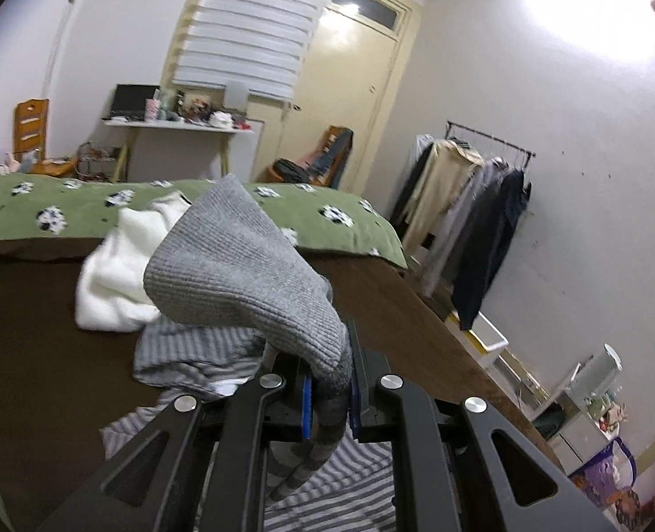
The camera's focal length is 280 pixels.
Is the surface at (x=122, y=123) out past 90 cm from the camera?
yes
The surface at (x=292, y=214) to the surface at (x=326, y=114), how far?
around 164.4 cm
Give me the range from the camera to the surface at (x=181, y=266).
around 7.9 cm
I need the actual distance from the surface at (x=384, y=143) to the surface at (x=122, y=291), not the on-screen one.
around 244.3 cm
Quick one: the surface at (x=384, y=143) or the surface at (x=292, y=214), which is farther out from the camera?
the surface at (x=384, y=143)
